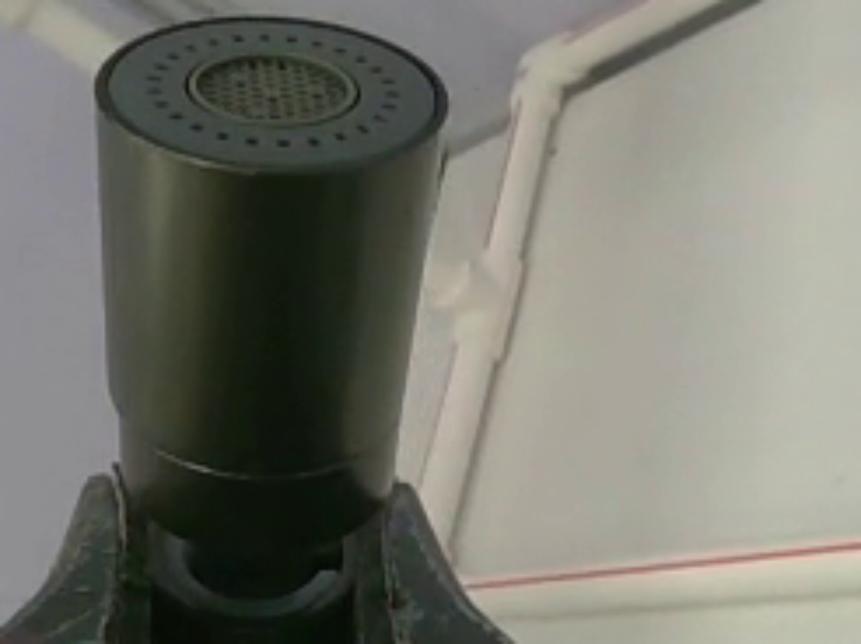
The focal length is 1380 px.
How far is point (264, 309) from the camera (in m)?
0.11
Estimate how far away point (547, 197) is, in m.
0.88
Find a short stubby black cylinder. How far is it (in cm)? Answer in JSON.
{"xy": [267, 141], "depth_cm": 10.3}
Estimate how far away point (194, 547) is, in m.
0.12
